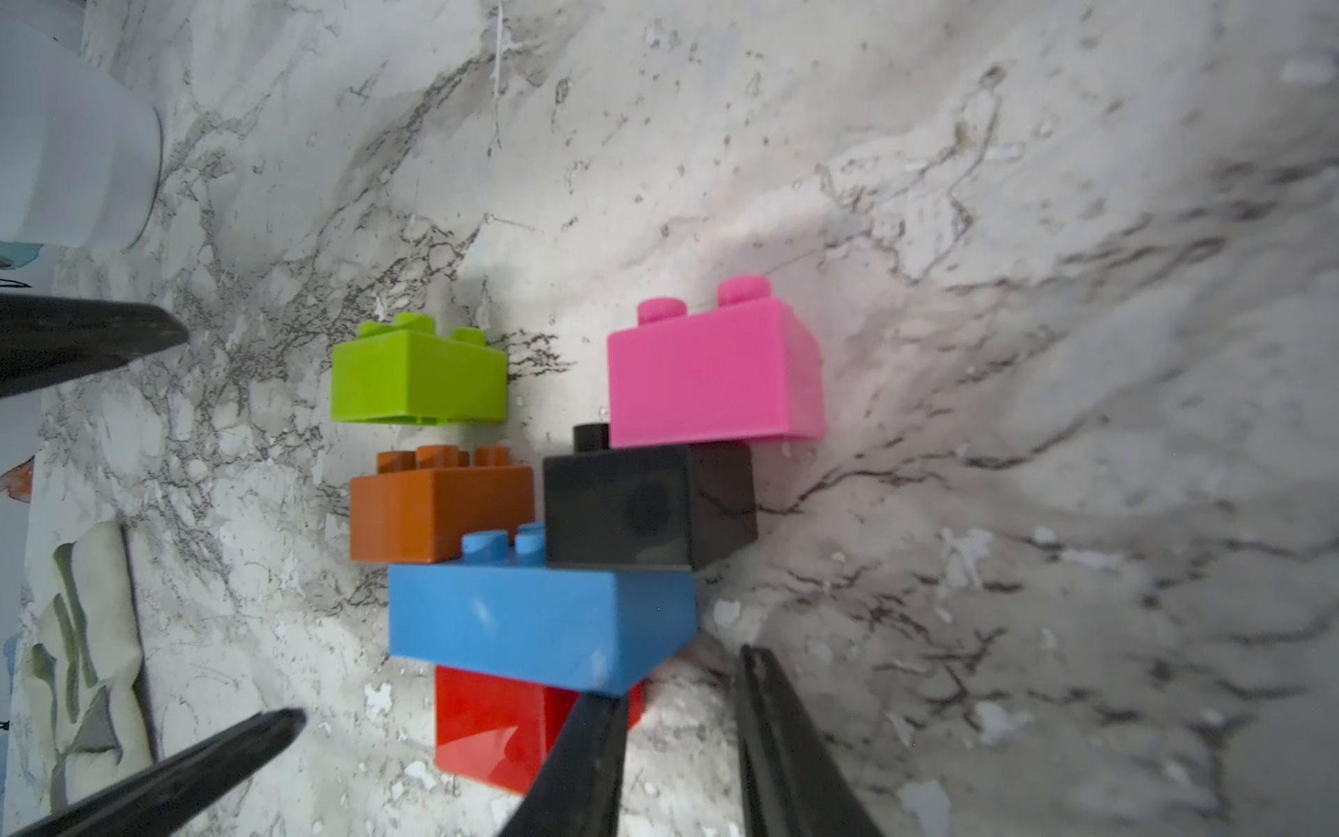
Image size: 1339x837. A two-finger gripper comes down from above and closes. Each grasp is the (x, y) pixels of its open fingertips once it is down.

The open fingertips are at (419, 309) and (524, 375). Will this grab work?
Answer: Yes

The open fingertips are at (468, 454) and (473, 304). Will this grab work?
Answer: Yes

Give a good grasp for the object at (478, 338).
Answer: [[449, 467], [452, 297]]

